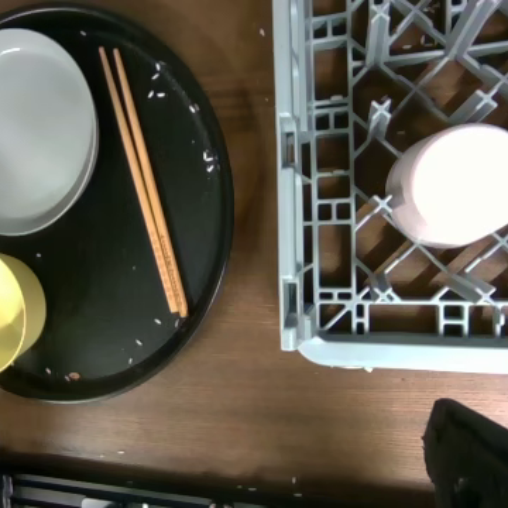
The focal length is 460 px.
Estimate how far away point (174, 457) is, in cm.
42.1
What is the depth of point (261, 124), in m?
0.38
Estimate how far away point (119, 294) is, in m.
0.42
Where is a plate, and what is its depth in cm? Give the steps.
Pixel: (11, 122)
Endpoints: (13, 28), (13, 234)
Span in the image = 234 - 28 = 206 px
True span ~ 18.9 cm
Distance = focal length * true span / span in the image = 460 * 18.9 / 206 = 42.2 cm
